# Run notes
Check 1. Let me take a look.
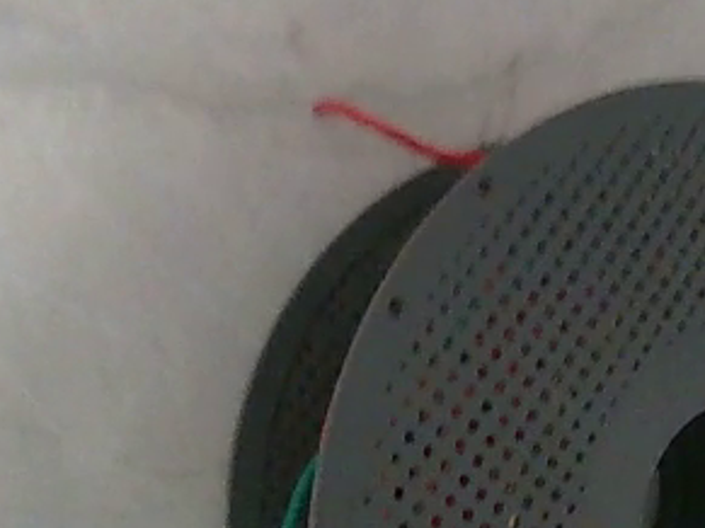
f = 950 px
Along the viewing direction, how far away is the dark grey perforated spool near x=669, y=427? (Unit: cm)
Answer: 19.3 cm
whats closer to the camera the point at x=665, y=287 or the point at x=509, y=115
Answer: The point at x=665, y=287
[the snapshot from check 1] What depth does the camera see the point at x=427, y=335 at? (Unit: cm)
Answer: 17.6 cm
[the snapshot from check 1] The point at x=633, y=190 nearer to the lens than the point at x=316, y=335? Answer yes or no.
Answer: Yes
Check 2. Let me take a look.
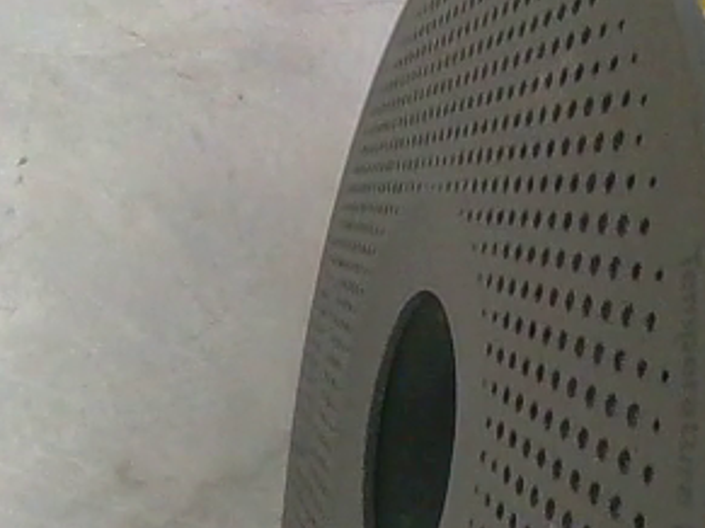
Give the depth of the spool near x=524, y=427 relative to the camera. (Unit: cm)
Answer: 12.0 cm
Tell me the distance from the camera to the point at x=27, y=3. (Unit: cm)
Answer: 27.6 cm
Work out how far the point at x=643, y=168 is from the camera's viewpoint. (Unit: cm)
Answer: 10.3 cm
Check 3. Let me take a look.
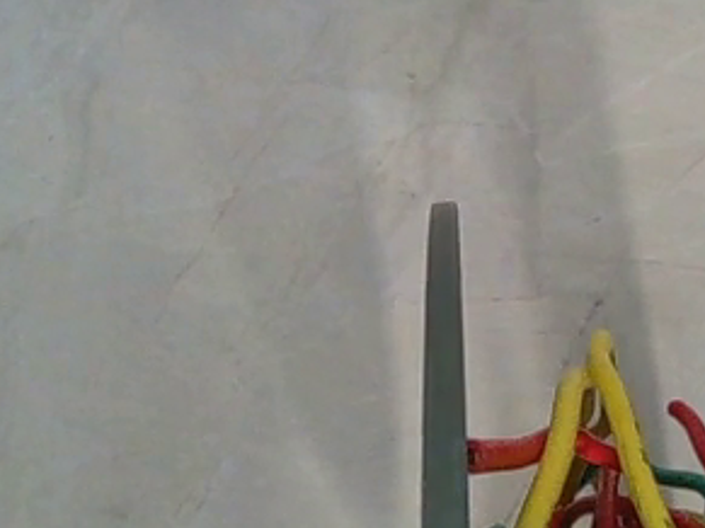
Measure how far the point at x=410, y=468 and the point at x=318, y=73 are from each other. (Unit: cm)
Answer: 12.2 cm
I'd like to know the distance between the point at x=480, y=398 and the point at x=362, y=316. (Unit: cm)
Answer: 4.2 cm
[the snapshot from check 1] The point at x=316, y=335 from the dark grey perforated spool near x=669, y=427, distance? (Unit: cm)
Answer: 8.9 cm
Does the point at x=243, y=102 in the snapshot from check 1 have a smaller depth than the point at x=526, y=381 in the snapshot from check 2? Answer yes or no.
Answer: No
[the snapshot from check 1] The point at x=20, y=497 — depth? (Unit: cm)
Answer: 21.7 cm
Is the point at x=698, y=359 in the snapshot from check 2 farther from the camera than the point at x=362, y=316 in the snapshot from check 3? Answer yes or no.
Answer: No
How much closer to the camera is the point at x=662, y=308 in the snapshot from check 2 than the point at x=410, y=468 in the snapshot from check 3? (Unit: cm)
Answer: 17.1 cm
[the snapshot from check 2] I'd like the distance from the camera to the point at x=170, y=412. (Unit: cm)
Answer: 26.0 cm
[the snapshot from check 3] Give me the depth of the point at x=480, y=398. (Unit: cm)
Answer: 26.4 cm
